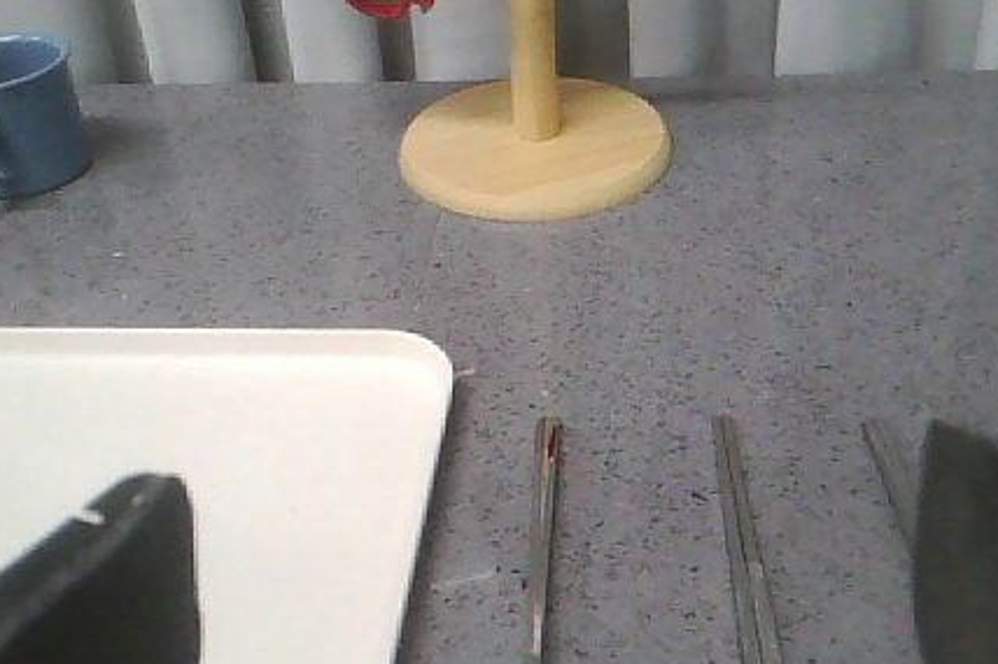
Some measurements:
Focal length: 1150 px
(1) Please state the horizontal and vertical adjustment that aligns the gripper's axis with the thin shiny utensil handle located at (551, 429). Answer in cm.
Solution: 0.1 centimeters to the left / 15.4 centimeters down
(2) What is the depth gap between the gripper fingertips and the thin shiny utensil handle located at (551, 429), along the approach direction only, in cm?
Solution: 28.8 centimeters
